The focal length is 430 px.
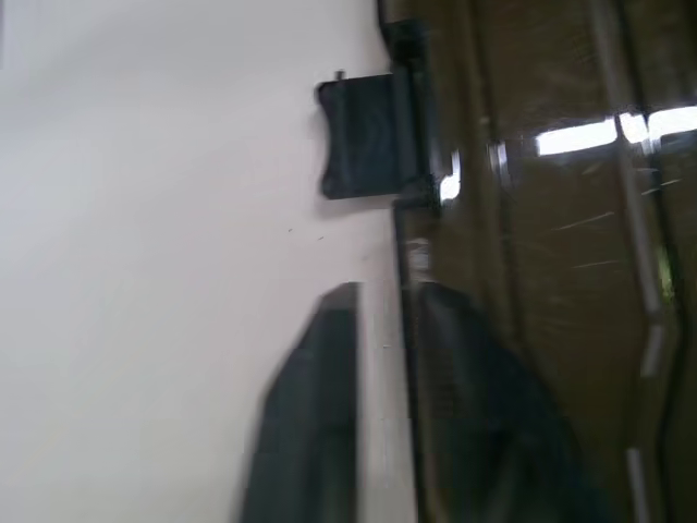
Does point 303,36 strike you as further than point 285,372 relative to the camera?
Yes

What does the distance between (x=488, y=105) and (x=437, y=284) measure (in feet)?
0.166

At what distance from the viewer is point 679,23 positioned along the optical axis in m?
0.106

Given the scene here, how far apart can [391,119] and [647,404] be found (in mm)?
91

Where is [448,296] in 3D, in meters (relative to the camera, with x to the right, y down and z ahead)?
(0.022, 0.007, 0.094)

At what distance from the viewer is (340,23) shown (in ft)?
0.441

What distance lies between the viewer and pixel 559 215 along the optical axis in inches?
4.15

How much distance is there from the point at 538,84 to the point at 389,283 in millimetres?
66

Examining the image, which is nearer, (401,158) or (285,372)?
(285,372)

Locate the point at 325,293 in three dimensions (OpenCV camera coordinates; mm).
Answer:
(-6, 8, 110)

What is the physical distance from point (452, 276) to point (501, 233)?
0.64 inches

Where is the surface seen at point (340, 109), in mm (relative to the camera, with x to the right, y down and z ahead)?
(-2, -42, 117)

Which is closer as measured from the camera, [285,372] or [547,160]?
[285,372]

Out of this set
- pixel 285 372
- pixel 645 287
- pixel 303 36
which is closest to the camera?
pixel 285 372

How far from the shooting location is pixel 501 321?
0.104m

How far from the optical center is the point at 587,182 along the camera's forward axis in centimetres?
10.6

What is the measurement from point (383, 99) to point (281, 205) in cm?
4.2

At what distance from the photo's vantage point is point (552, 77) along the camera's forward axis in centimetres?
11.1

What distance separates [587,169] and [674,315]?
0.129 ft

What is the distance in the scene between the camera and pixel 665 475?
3.51 inches

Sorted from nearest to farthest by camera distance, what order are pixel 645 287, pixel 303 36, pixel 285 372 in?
pixel 285 372 < pixel 645 287 < pixel 303 36

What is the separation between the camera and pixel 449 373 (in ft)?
0.225

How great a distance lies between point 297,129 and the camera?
0.433ft
